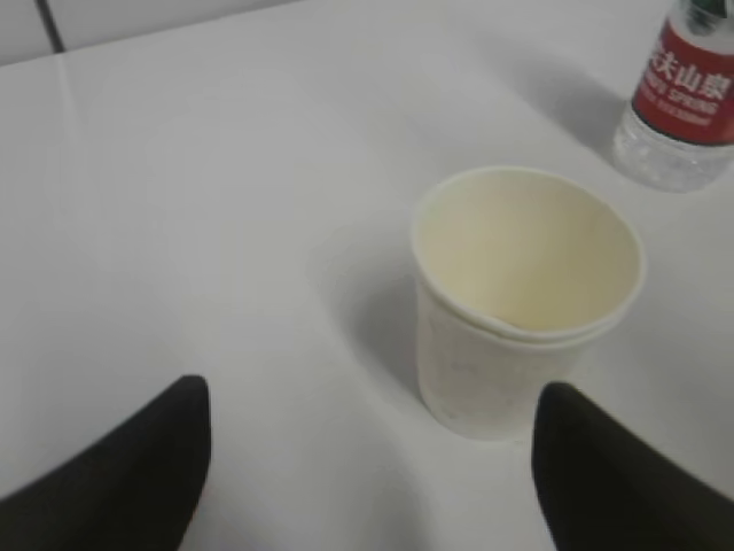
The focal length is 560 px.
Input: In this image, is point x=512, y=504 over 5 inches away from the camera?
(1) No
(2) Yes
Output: 2
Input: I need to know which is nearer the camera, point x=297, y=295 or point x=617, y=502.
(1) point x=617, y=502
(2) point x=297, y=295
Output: 1
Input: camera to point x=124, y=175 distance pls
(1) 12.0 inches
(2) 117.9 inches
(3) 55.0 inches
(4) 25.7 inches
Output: 1
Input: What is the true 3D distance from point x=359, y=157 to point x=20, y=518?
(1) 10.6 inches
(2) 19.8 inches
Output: 1
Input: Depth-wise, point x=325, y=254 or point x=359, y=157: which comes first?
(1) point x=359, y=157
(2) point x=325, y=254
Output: 2
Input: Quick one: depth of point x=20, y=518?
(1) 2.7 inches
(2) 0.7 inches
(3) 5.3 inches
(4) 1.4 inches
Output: 1
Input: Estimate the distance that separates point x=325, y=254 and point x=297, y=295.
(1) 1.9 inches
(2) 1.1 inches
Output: 2
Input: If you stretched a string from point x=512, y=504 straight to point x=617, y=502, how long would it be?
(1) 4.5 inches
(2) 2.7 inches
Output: 1
